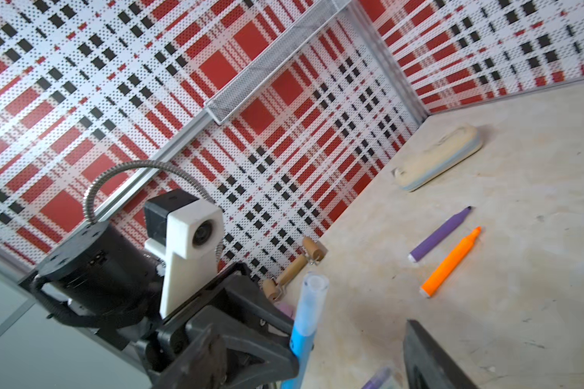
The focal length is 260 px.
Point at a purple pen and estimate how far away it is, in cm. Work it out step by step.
Location: (455, 220)
Edge pixels: (410, 260), (471, 206)
Size in the image = √((471 − 410)² + (260 − 206)²) = 81 px
Physical size ≈ 12.4 cm
Distance from the camera = focal length × physical size / size in the image = 260 × 12.4 / 81 = 39.8 cm
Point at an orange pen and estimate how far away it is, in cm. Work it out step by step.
Location: (466, 244)
Edge pixels: (422, 295), (481, 228)
Size in the image = √((481 − 422)² + (295 − 228)²) = 89 px
Physical size ≈ 12.3 cm
Distance from the camera = focal length × physical size / size in the image = 260 × 12.3 / 89 = 35.9 cm
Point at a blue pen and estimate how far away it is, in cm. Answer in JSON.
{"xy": [315, 286], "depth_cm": 14.9}
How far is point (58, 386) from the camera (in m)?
0.65
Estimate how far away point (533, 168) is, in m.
0.39
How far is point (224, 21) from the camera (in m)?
0.66
